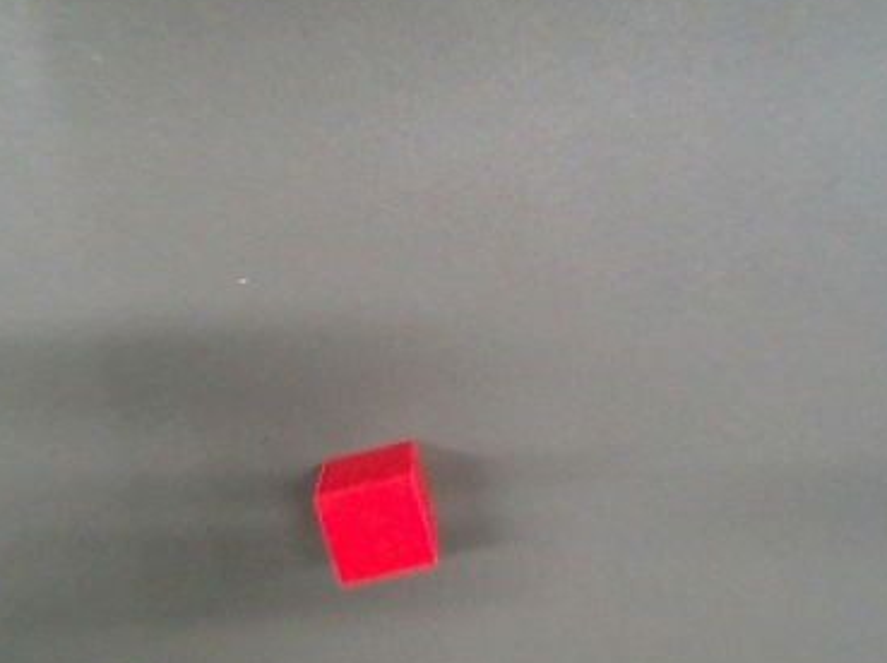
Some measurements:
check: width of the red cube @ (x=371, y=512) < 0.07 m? yep
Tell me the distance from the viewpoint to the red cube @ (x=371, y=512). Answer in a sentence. The red cube @ (x=371, y=512) is at a depth of 0.302 m.
